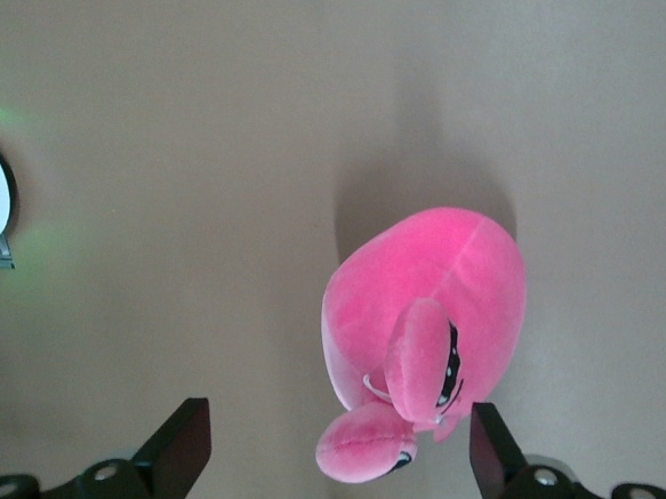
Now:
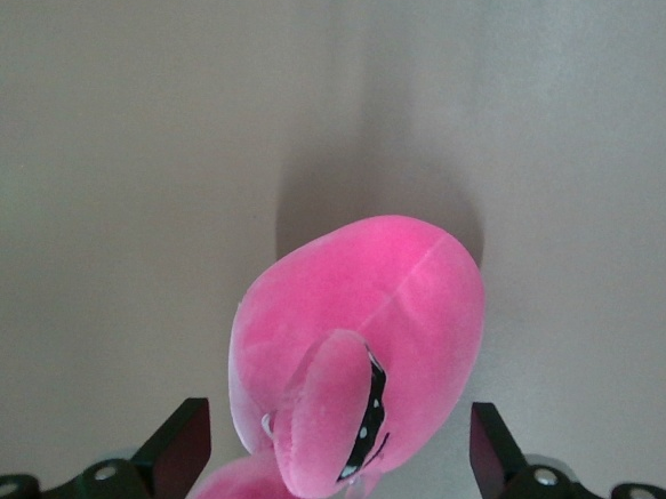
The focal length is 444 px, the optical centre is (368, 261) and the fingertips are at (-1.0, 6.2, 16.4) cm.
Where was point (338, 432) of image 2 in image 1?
[434, 368]
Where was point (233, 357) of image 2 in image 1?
[330, 337]
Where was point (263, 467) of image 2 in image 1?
[373, 411]
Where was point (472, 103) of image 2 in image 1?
[491, 104]
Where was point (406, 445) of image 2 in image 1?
[478, 389]
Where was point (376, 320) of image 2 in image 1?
[441, 291]
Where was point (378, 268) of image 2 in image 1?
[436, 251]
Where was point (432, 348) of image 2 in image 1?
[488, 309]
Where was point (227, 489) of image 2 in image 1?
[351, 427]
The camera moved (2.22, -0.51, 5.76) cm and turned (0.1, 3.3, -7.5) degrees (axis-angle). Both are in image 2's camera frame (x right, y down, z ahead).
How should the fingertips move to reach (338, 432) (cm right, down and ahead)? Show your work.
Same point in image 1: (434, 368)
Lens distortion: small
Without the rotation = (434, 368) rotated by (-0.1, -3.3, 7.5) degrees = (394, 374)
Disparity in y = 374 − 432 = -58 px
Pixels from centre = 374 − 261 = 113 px
Depth = (focal length × move down − pixels from centre × move ahead) / disparity = (444 × (-0.51) − 113 × 5.76) / (-58) = (-226.44 − 650.88) / (-58) = -877.32 / (-58) = 15.1 cm
Right of the camera = (x − centre x) × depth / focal length = (338 − 368) × 15.1 / 444 = -1.0 cm
Down from the camera = (y − centre y) × depth / focal length = (432 − 261) × 15.1 / 444 = 5.8 cm
Offset = (right, down, depth) − fingertips = (-1.0, 5.8, 15.1) − (-1.0, 6.2, 16.4) = (0.0, -0.4, -1.3) cm
Between the fingers? yes
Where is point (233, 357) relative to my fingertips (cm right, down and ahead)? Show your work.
Same point in image 1: (330, 337)
Lens distortion: small
Without the rotation = (330, 337) rotated by (-0.1, -3.3, 7.5) degrees = (294, 331)
Disparity in x = 294 − 233 = 61 px
Pixels from centre = 294 − 368 = -74 px
Depth = (focal length × move right − pixels from centre × move ahead) / disparity = (444 × 2.22 − (-74) × 5.76) / 61 = (985.68 − (-426.24)) / 61 = 1411.92 / 61 = 23.1 cm
Right of the camera = (x − centre x) × depth / focal length = (233 − 368) × 23.1 / 444 = -7.0 cm
Down from the camera = (y − centre y) × depth / focal length = (357 − 261) × 23.1 / 444 = 5.0 cm
Offset = (right, down, depth) − fingertips = (-7.0, 5.0, 23.1) − (-1.0, 6.2, 16.4) = (-6.0, -1.2, 6.7) cm
Between the fingers? no
